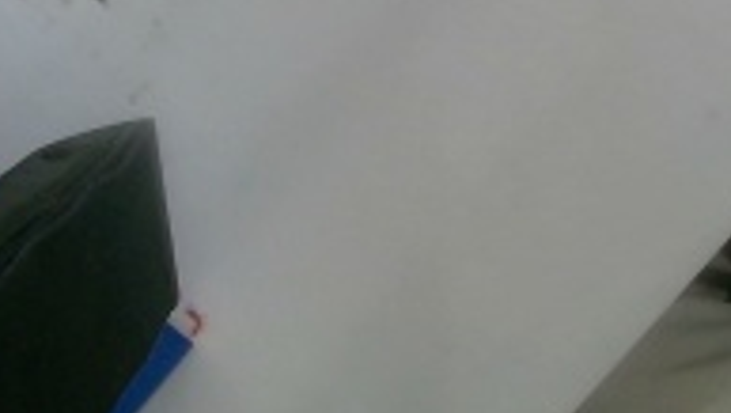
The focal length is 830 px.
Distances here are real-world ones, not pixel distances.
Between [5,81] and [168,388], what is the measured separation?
0.14 meters

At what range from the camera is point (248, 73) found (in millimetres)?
331

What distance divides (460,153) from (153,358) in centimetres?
14.2

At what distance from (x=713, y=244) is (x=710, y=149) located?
40 mm

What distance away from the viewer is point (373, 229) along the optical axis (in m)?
0.34

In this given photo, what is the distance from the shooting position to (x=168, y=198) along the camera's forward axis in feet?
1.13

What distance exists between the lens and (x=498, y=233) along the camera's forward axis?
335mm

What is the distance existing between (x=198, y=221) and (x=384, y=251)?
76mm

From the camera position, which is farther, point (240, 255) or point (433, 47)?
point (240, 255)

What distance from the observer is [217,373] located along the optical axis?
355mm

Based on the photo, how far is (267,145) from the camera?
0.34 meters

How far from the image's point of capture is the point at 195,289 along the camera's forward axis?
0.35 m

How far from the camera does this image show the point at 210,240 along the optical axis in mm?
345

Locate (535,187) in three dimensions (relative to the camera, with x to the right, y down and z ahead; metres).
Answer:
(0.070, -0.008, 0.331)

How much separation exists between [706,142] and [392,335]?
15.2 cm

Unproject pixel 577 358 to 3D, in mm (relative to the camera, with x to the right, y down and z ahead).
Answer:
(89, 63, 342)

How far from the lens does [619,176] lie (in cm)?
32.7

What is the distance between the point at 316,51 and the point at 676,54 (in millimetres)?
145

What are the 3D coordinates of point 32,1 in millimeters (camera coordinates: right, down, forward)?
(-129, -81, 333)
